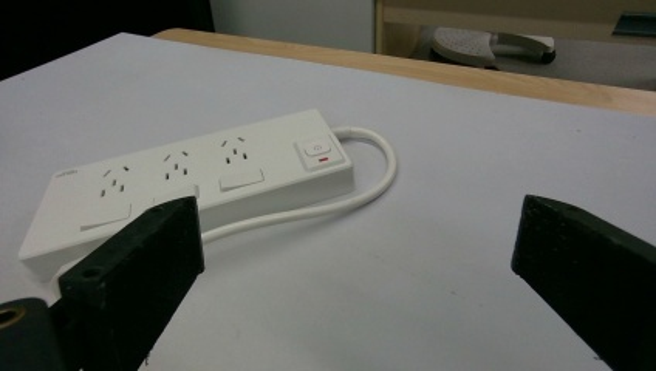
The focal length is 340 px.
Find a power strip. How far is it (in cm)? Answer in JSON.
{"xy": [263, 167], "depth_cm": 23.7}
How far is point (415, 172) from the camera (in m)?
0.257
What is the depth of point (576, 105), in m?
0.306
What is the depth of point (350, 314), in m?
0.178
